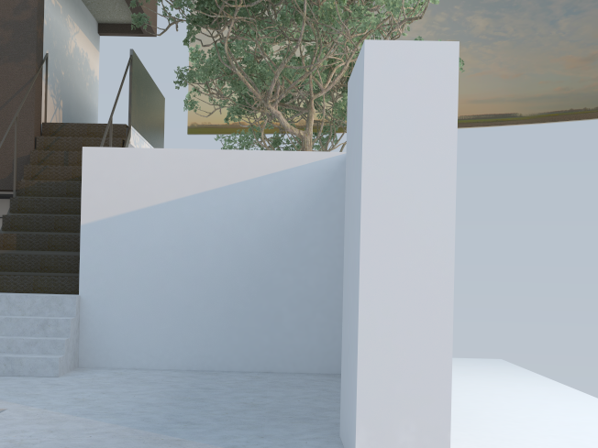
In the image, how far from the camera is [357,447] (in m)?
4.13

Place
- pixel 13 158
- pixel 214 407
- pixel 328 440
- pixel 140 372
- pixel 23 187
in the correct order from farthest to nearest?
pixel 13 158
pixel 23 187
pixel 140 372
pixel 214 407
pixel 328 440

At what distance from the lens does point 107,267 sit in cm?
813

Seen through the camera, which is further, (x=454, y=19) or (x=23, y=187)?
(x=454, y=19)

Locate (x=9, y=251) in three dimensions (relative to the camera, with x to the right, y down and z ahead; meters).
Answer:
(-3.18, 0.30, 8.77)

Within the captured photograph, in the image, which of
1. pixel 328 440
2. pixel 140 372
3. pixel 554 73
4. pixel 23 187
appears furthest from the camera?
pixel 554 73

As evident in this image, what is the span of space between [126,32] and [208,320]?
747 centimetres

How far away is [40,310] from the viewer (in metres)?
7.93

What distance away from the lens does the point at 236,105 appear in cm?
1607

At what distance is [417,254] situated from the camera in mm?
4187

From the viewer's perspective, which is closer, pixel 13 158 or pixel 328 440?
pixel 328 440

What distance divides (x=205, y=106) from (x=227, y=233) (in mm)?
15076

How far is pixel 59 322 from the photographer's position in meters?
7.73

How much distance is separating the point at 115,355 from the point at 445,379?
4.75 metres

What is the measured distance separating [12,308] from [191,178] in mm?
2210

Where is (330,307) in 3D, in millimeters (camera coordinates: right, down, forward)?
(319, 845, 8177)

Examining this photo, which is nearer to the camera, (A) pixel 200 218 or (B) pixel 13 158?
(A) pixel 200 218

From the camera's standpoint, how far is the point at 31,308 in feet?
26.0

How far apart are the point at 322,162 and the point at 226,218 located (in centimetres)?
113

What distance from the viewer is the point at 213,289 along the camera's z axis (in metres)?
8.15

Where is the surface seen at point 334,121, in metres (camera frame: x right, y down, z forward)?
(0.71, -2.08, 16.61)

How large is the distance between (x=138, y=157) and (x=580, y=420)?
20.7 ft

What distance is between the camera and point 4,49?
10363 millimetres
